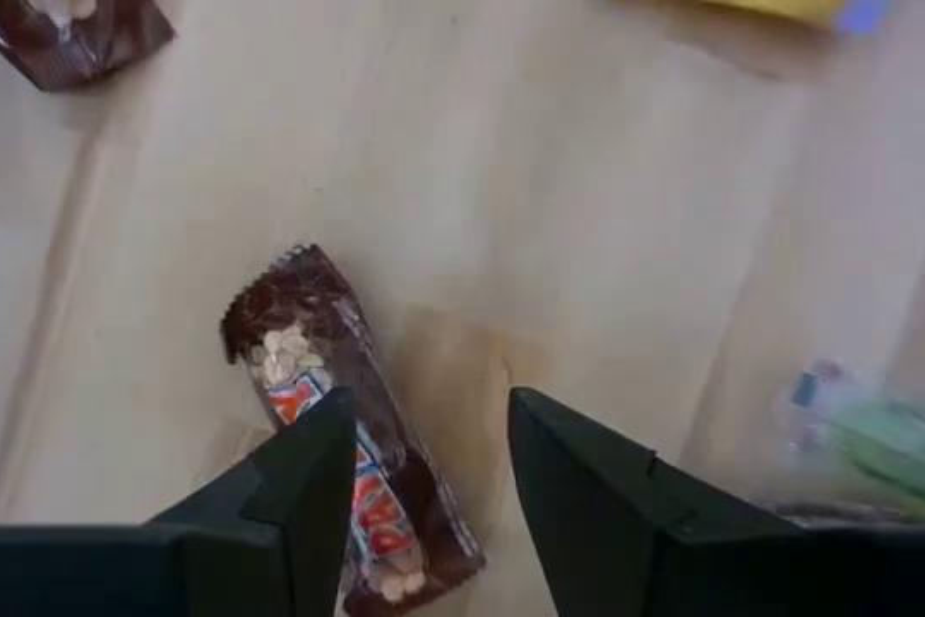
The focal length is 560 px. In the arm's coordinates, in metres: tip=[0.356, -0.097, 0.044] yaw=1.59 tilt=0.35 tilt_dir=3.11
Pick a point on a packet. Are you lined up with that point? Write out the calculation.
Packet: pixel (67, 41)
Going straight down, the gripper lands at: (417, 382)
Error right in the image ≈ -0.092 m
Error up in the image ≈ 0.092 m
Image right, in the arm's axes = (cos(yaw), sin(yaw)) = (cos(1.59), sin(1.59)) = (-0.019, 1.000)
Image up, in the arm's axes = (-sin(yaw), cos(yaw)) = (-1.000, -0.019)
Move = error right × image right + error up × image up = -0.092 × (-0.019, 1.000) + 0.092 × (-1.000, -0.019) = (-0.090, -0.094) m
New position = tip + move = (0.356, -0.097) + (-0.090, -0.094) = (0.266, -0.191) m
Length of the move = √((-0.090)² + (-0.094)²) = 0.130 m
Lined up (within 0.02 m)? 0.130 ≥ 0.02, so no
